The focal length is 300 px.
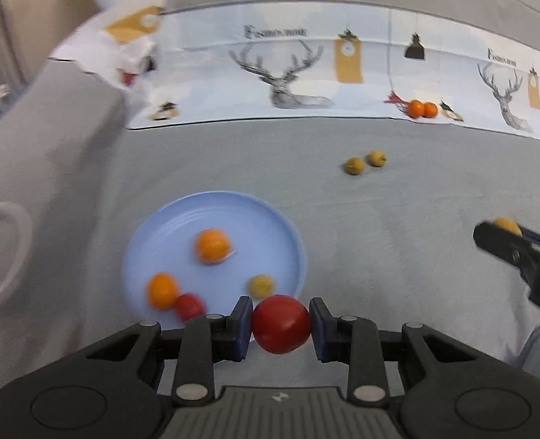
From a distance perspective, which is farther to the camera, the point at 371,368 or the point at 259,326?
the point at 259,326

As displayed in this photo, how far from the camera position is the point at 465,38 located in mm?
523

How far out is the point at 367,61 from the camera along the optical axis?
1.889 feet

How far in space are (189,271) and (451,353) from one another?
29.0 cm

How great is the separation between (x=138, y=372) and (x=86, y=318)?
288mm

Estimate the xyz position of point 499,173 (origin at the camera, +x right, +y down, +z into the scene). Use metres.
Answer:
(0.439, -0.093, 0.454)

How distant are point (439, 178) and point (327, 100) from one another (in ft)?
0.867

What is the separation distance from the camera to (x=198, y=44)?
53.4 centimetres

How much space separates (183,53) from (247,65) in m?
0.137

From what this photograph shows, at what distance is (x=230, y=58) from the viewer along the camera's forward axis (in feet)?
1.845

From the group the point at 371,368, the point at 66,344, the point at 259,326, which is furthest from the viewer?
the point at 66,344

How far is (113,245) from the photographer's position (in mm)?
347

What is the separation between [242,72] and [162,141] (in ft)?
0.788

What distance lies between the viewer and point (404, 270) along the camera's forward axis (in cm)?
33.5

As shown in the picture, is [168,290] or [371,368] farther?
[168,290]

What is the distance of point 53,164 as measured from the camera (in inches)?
10.71

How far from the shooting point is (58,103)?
0.311 metres

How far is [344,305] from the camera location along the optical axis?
308 millimetres

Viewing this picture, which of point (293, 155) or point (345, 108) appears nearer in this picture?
point (293, 155)

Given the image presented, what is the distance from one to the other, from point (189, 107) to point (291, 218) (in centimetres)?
32.2

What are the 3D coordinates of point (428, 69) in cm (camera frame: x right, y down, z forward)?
(36.5, -35.8, 57.7)

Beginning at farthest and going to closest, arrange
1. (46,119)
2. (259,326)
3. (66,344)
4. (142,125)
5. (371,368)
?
(142,125) > (46,119) > (66,344) > (259,326) > (371,368)

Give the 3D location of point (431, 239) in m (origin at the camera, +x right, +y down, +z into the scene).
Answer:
(0.216, 0.025, 0.364)
